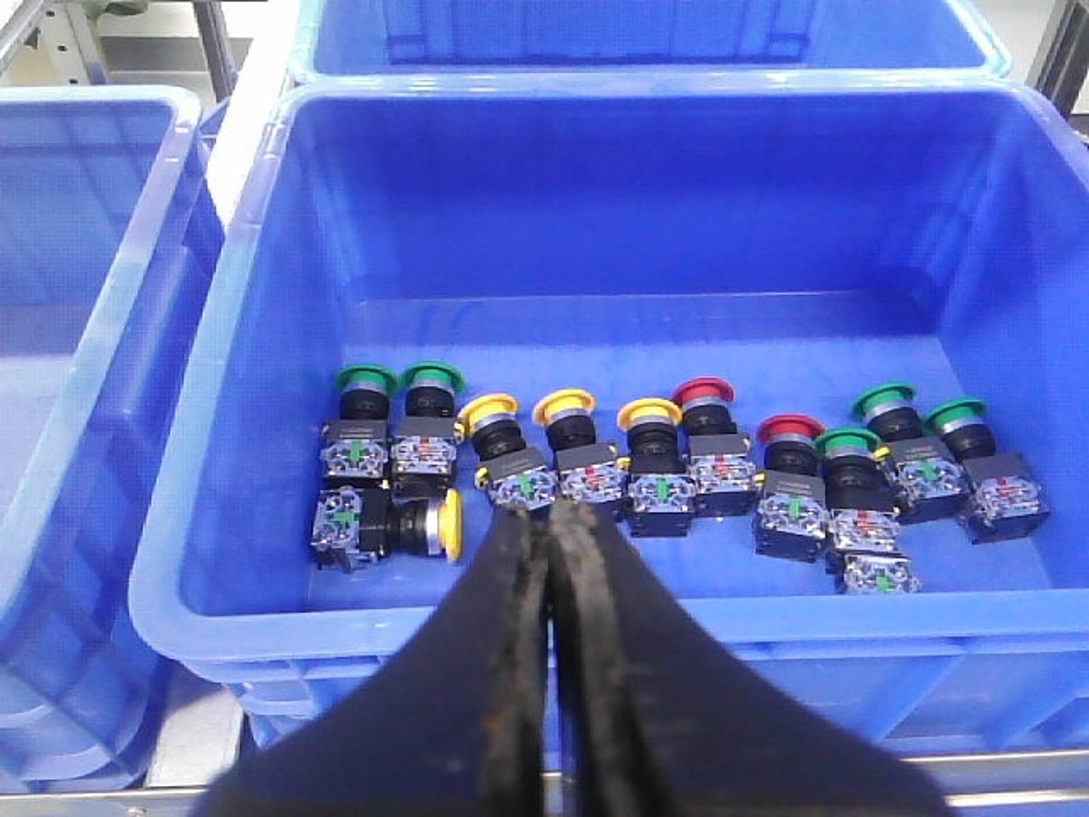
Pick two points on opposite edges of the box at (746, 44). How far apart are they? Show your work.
Actual size ≈ 42.0 cm
Endpoints: (296, 44), (1001, 44)
Size in the image = 1001 - 296 = 705 px
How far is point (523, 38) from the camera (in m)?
0.77
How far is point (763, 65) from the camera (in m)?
0.77
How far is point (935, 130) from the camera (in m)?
0.49
